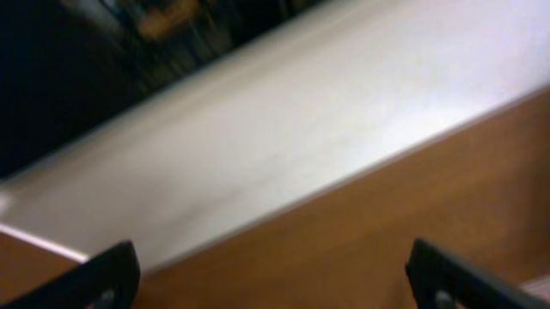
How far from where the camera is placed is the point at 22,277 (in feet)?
1.803

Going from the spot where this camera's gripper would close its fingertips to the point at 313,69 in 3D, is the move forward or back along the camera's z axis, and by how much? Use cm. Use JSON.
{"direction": "forward", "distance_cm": 38.8}

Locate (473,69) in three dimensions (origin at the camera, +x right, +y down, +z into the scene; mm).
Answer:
(402, -173, 559)

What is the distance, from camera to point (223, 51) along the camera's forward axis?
0.470 meters

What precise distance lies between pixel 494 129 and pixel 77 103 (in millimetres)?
857

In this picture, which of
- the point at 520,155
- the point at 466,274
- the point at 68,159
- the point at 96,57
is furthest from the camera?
the point at 520,155

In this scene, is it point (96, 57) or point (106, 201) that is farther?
point (106, 201)

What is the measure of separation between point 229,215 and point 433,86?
54.7 cm

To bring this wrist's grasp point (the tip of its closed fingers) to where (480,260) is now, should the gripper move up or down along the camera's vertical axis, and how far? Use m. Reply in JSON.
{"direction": "down", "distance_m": 0.152}

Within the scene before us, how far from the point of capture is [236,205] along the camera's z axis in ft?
2.244

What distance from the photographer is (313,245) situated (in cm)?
63.5

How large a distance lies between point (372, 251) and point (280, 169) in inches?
10.22

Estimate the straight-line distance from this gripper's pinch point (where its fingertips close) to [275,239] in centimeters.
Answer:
61.6

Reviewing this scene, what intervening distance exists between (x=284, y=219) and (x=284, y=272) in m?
0.135

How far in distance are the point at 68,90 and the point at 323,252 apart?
577 mm

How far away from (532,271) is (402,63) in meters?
0.407

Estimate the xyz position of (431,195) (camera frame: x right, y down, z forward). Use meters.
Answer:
(0.336, 0.087, 0.596)

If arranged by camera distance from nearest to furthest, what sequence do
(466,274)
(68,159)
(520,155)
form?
1. (466,274)
2. (68,159)
3. (520,155)

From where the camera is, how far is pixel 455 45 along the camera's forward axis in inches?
19.91

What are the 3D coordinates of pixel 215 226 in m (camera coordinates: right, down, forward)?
(-0.155, 0.184, 0.720)

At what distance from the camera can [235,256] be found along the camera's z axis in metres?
0.704

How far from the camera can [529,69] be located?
1.957 feet

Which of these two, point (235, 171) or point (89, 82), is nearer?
point (89, 82)

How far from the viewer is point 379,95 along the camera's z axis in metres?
0.554

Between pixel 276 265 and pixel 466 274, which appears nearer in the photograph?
pixel 466 274

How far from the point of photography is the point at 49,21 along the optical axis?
400 mm

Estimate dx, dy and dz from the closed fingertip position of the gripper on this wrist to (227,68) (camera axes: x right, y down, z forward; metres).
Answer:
(-0.079, -0.178, 0.369)
